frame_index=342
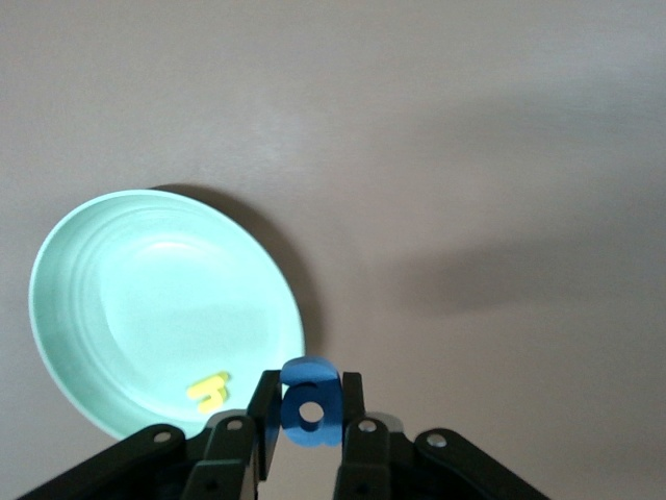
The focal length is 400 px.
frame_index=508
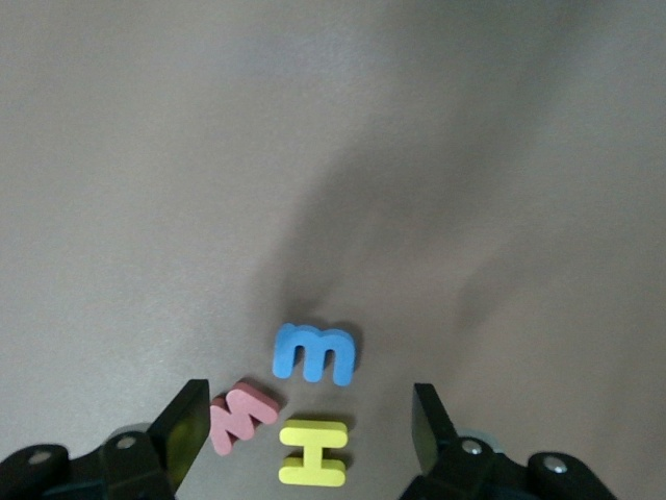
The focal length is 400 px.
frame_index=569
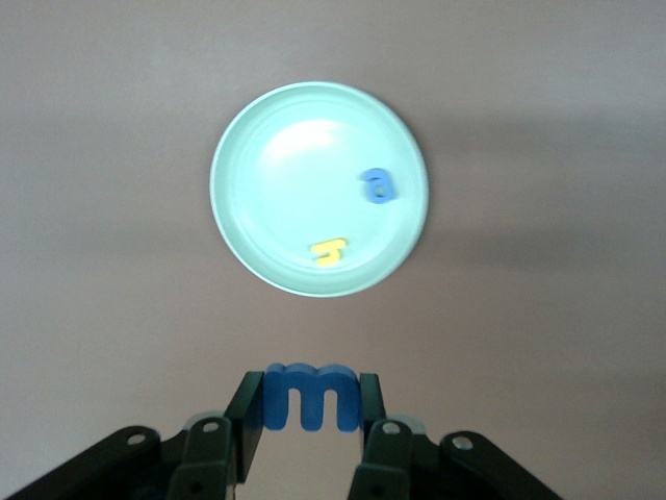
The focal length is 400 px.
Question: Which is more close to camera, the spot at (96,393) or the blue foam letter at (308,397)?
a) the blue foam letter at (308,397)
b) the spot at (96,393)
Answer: a

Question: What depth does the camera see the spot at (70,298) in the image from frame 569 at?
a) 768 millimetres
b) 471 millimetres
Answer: b

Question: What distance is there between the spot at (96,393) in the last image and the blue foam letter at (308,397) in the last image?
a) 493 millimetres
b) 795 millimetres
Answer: a

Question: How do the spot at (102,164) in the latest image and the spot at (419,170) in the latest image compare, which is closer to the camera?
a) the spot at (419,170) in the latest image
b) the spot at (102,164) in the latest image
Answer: a

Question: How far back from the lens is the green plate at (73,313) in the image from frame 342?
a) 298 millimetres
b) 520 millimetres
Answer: a

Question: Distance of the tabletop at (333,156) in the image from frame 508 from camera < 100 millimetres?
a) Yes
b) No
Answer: b

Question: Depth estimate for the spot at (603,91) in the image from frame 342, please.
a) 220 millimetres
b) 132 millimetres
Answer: a

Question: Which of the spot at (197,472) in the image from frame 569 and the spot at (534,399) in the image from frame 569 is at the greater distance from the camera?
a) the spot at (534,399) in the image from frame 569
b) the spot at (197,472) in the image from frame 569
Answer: a

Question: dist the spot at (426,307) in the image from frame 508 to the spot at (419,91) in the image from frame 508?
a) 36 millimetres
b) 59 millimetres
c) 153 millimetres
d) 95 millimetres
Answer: d

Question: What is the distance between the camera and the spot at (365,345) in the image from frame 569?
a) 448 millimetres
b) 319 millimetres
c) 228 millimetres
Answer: a

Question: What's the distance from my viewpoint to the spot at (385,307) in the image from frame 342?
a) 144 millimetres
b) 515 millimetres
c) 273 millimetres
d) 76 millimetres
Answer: c

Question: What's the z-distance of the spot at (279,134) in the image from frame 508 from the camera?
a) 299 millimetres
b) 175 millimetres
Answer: b

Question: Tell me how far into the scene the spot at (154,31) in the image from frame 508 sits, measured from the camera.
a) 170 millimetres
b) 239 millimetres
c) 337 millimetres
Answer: a

